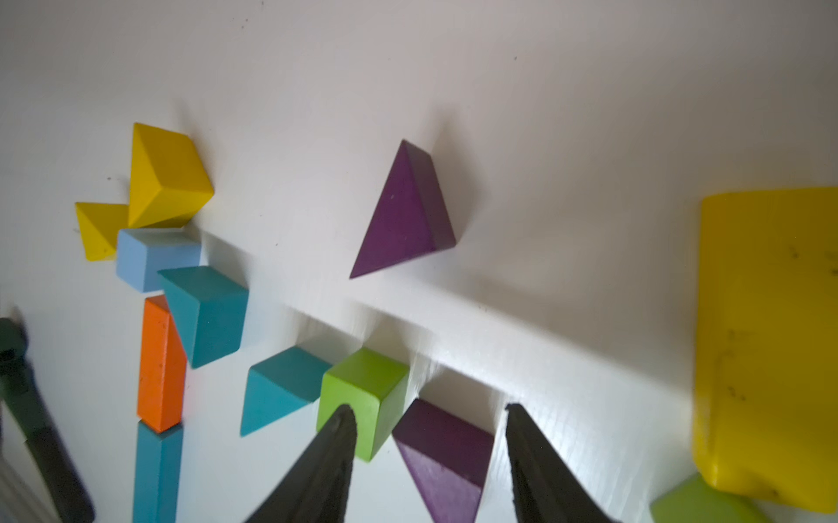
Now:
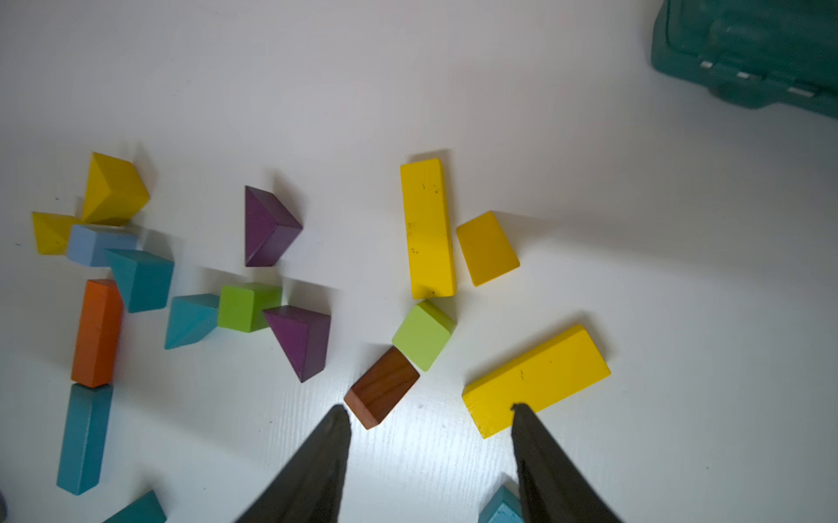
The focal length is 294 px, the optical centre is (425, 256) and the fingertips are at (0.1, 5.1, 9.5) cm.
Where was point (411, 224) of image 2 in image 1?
[736, 333]
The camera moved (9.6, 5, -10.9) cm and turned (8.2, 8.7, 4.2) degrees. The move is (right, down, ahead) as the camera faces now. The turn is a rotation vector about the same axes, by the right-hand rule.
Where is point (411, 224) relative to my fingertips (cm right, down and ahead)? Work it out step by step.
Same point in image 1: (736, 333)
Lens distortion: small
With the camera's turn undone = (736, 333) rotated by (-8.2, -8.7, -4.2) degrees = (669, 346)
Shift in x = 669 - 411 = 258 px
Pixels from centre = 669 - 425 = 244 px
Depth = (focal length · move right - pixels from centre · move ahead) / shift = (294 · 9.6 - 244 · (-10.9)) / 258 = (2822.4 - (-2659.6)) / 258 = 5482 / 258 = 21.2 cm
Right of the camera = (x - centre x) · depth / focal length = (411 - 425) · 21.2 / 294 = -1.0 cm
Down from the camera = (y - centre y) · depth / focal length = (224 - 256) · 21.2 / 294 = -2.3 cm
Offset = (right, down, depth) - fingertips = (-1.0, -2.3, 21.2) - (0.1, 5.1, 9.5) = (-1.1, -7.4, 11.7) cm
Is that point where the fingertips would close? no
